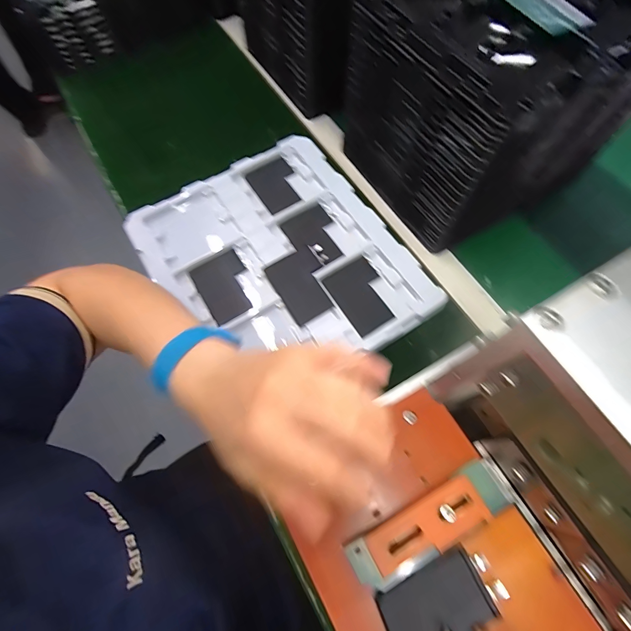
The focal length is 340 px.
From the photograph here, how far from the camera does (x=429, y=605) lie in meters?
0.210

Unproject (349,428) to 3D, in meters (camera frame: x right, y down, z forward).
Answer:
(0.016, 0.056, 0.169)

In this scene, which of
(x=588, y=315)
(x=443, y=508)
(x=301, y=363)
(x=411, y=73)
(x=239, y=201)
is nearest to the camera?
(x=588, y=315)

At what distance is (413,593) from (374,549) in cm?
3.7

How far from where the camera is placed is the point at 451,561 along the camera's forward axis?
8.69 inches

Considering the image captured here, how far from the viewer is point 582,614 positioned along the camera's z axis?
20.9 cm

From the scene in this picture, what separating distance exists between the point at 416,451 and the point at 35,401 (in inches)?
11.02

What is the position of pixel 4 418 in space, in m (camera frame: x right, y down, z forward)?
(-0.205, 0.068, 0.227)

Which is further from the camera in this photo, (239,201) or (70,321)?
(239,201)

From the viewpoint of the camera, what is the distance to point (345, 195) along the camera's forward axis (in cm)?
45.8

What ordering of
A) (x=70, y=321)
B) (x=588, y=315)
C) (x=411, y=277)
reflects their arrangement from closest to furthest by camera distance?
(x=588, y=315) → (x=70, y=321) → (x=411, y=277)

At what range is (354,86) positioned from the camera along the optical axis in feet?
1.351

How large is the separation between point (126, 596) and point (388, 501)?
0.167 meters

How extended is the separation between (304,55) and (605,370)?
50.4 cm

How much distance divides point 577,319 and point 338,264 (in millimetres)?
295

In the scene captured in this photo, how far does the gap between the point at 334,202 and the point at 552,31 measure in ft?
0.864

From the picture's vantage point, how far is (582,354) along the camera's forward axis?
13.5 centimetres

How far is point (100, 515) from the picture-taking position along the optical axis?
217mm

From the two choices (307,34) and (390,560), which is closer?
(390,560)

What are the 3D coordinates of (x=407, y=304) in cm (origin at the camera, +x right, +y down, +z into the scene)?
(10.6, -1.2, 39.7)

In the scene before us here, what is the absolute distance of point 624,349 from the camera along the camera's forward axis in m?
0.136

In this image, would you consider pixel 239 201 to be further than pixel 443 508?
Yes

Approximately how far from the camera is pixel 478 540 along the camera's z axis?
0.728 feet
